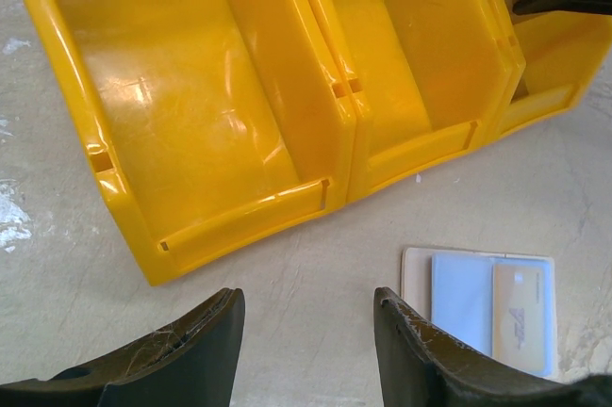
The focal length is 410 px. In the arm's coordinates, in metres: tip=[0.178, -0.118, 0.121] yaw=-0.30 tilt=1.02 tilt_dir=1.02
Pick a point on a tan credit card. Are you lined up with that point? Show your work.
Tan credit card: at (518, 297)
Where the gripper would land if lowered straight down: (244, 293)
Offset right in the image ≈ 0.222 m
Offset up in the image ≈ -0.003 m
Image right, in the arm's axes = (cos(yaw), sin(yaw)) = (cos(-0.30), sin(-0.30)) = (0.955, -0.296)
Image up, in the arm's axes = (-sin(yaw), cos(yaw)) = (0.296, 0.955)
Move = offset right * image right + offset up * image up = 0.222 * (0.955, -0.296) + (-0.003) * (0.296, 0.955) = (0.211, -0.069) m
Goal = tip + move = (0.178, -0.118) + (0.211, -0.069) = (0.389, -0.187) m
Distance to move = sqrt(0.211^2 + (-0.069)^2) = 0.222 m
Lined up (within 0.02 m)? 0.222 >= 0.02, so no
